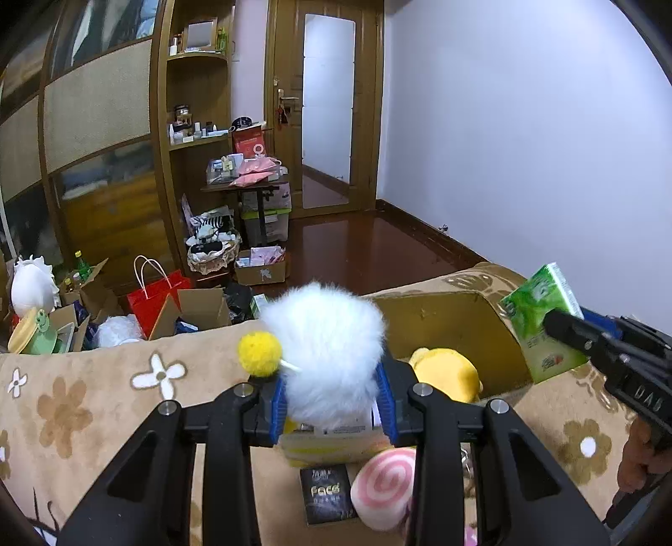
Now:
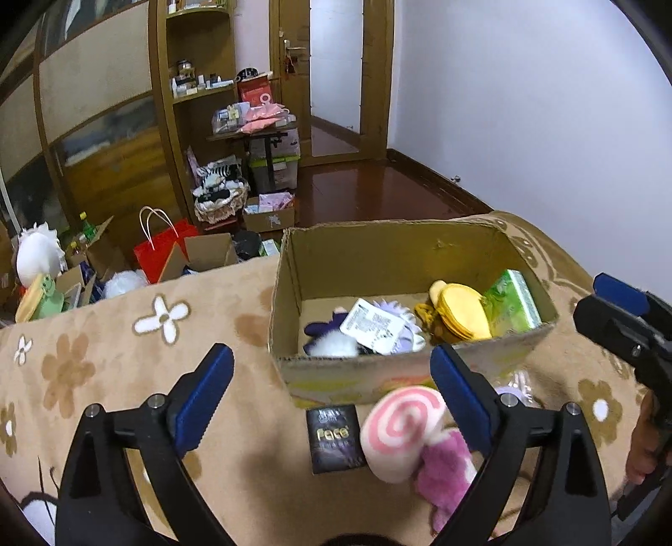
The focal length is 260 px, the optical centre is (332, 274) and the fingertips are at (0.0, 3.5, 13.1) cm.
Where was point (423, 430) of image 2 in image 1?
[408, 486]
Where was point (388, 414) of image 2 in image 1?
[376, 472]
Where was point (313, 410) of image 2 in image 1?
[307, 469]
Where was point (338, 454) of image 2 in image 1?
[331, 507]
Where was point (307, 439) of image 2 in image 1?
[301, 494]
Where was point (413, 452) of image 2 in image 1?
[399, 504]
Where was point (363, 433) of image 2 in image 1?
[353, 489]
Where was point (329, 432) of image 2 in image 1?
[322, 489]
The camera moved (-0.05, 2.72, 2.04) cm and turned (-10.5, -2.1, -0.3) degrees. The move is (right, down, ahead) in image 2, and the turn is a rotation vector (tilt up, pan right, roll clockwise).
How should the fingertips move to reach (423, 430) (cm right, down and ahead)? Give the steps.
Match in image 1: (408, 486)
Lens distortion: too large to triangulate
Estimated depth ≈ 15.9 cm
Right of the camera ≈ 6.8 cm
Down from the camera ≈ 11.6 cm
From the fingertips = (right, down, depth) − fingertips = (6.8, 11.6, 15.9) − (0.0, 3.5, 13.1) = (6.8, 8.1, 2.8) cm
Between the fingers? no
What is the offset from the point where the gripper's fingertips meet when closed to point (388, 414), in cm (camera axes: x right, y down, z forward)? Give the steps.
Match in image 1: (376, 472)
Lens distortion: too large to triangulate
Estimated depth ≈ 18.1 cm
Right of the camera ≈ 4.4 cm
Down from the camera ≈ 11.1 cm
From the fingertips = (right, down, depth) − fingertips = (4.4, 11.1, 18.1) − (0.0, 3.5, 13.1) = (4.4, 7.6, 5.0) cm
Between the fingers? no
